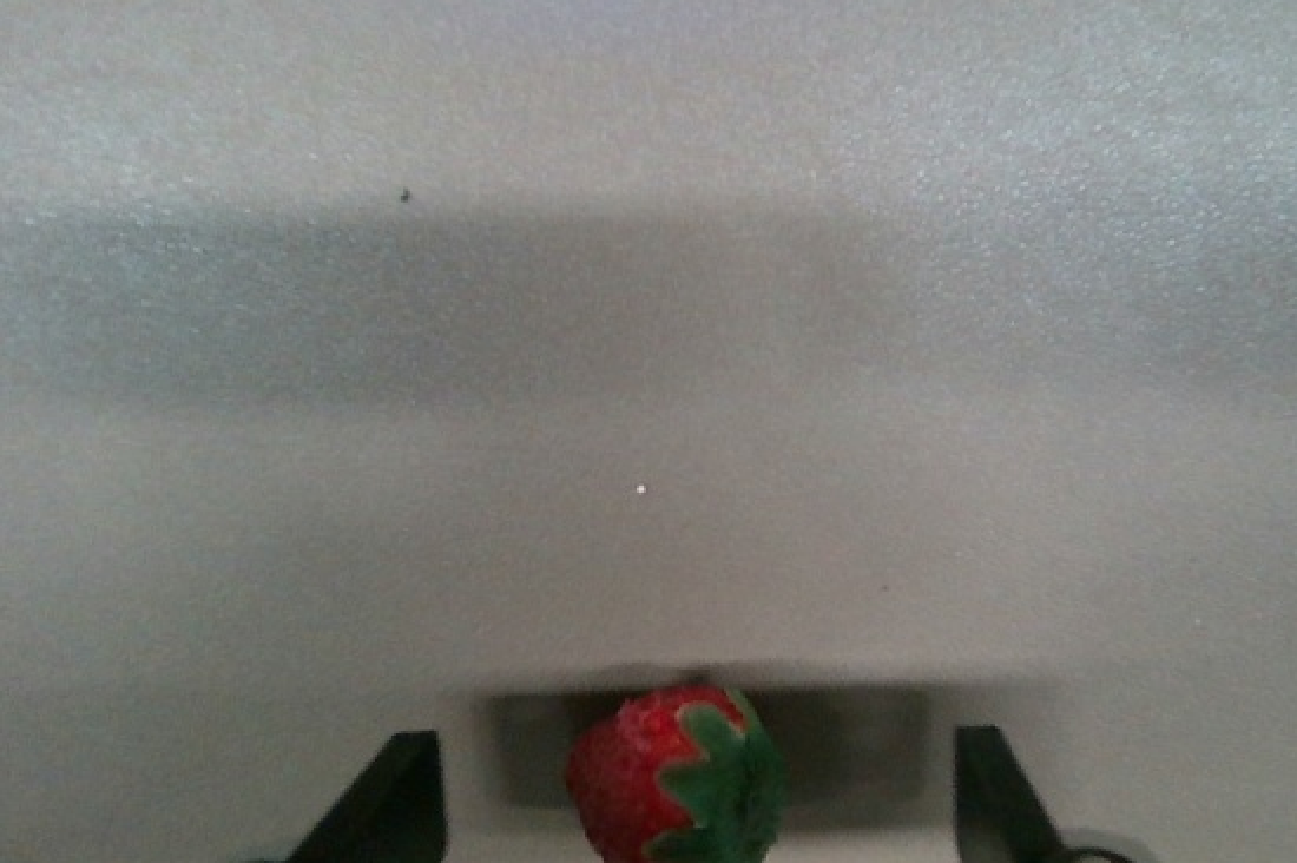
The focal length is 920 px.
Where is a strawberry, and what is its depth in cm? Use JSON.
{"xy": [673, 795], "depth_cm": 13.7}
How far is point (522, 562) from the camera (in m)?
0.149
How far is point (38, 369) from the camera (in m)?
0.141
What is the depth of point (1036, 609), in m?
0.152
